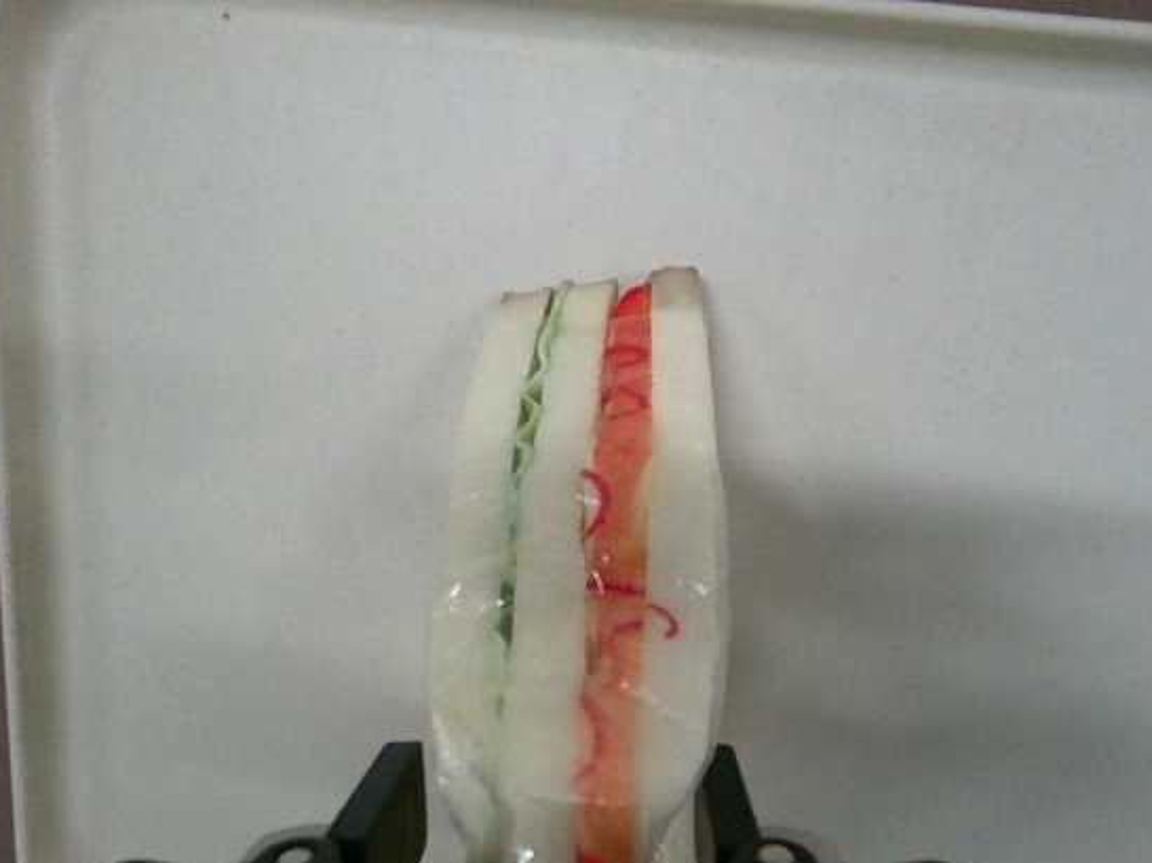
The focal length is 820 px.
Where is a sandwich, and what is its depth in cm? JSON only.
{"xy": [574, 528], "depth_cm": 14.4}
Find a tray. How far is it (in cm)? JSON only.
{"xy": [996, 317], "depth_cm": 18.1}
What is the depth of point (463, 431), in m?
0.16
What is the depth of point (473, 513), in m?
0.15
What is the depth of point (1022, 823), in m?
0.21
